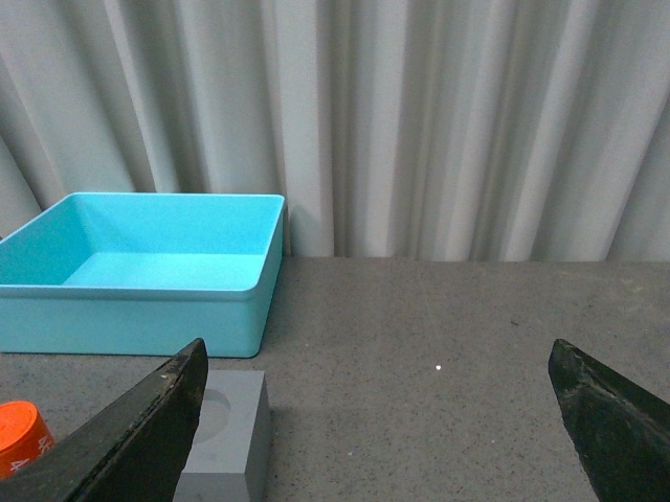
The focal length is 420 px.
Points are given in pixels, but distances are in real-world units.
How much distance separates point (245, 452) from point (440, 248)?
47.3 centimetres

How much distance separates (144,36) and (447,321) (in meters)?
0.526

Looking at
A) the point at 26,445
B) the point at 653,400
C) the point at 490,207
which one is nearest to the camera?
the point at 653,400

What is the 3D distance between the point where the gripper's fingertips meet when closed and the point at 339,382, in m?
0.354

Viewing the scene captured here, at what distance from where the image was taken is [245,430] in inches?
11.69

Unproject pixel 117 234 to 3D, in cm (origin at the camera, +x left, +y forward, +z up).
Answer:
(33.7, 64.1, 3.3)

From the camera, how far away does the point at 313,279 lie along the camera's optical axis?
60.1 cm

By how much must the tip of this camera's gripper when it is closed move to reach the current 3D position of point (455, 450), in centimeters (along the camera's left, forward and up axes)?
(-9.9, 26.8, -15.1)

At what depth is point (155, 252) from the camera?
65.4 centimetres

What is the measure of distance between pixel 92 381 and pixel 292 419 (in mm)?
219

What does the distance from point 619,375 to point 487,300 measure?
501 millimetres

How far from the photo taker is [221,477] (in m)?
0.271

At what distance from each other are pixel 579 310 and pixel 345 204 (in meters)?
0.357

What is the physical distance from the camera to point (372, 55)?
0.534m

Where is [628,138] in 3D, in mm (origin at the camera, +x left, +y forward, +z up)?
(-389, 547, 156)

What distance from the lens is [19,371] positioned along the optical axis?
445mm

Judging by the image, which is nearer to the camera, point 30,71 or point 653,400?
point 653,400

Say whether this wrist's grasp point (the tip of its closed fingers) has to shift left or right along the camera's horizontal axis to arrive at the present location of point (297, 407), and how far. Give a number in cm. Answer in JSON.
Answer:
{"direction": "left", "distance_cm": 4.5}

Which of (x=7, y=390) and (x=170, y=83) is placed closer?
(x=7, y=390)

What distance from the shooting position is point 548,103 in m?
0.528

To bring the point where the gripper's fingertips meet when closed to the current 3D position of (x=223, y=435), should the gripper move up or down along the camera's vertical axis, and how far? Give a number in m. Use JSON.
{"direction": "down", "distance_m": 0.105}

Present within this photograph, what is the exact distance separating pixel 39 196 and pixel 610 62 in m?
0.828

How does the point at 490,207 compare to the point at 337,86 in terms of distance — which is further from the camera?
the point at 490,207

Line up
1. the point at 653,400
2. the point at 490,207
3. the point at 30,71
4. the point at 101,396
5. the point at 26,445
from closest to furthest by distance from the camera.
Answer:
1. the point at 653,400
2. the point at 26,445
3. the point at 101,396
4. the point at 30,71
5. the point at 490,207

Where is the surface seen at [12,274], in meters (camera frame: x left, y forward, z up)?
(0.389, 0.497, -0.022)

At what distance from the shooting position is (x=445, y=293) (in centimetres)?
57.7

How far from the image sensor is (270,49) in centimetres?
53.7
